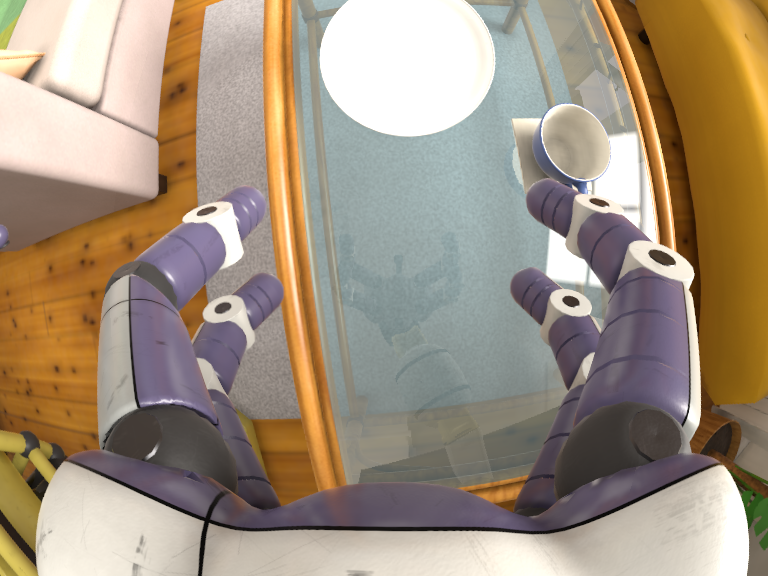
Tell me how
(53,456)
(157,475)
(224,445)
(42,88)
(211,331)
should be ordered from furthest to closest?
(53,456) → (42,88) → (211,331) → (224,445) → (157,475)

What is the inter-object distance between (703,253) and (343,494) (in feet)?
3.532

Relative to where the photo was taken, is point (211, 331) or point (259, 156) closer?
point (211, 331)

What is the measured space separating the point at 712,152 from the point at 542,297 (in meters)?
0.860

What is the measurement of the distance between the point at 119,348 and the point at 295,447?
0.910m

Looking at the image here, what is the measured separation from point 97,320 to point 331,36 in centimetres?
109.2

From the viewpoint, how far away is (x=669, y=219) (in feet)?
1.175

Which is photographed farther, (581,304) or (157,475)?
(581,304)

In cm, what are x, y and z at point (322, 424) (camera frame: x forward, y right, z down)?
(40.8, -7.7, 17.0)

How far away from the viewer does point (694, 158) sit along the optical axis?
62.4 centimetres

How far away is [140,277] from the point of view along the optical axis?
4.02 inches

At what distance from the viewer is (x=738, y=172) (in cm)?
47.6

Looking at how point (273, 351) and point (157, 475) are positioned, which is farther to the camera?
point (273, 351)

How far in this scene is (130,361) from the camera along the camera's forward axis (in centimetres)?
6.5

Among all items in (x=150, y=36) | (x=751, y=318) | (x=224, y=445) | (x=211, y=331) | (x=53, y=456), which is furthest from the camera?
(x=150, y=36)

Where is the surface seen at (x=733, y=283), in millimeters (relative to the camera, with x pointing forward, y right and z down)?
(540, 844, -11)

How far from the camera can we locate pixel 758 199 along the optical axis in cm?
43.8

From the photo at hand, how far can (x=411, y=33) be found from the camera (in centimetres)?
33.0

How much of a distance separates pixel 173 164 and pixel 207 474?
1.012 m

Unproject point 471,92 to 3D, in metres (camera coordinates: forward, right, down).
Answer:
(0.346, 0.099, -0.222)

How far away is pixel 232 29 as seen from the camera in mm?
764

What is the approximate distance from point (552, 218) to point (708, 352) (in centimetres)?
96.0

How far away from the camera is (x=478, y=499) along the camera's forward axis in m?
0.043
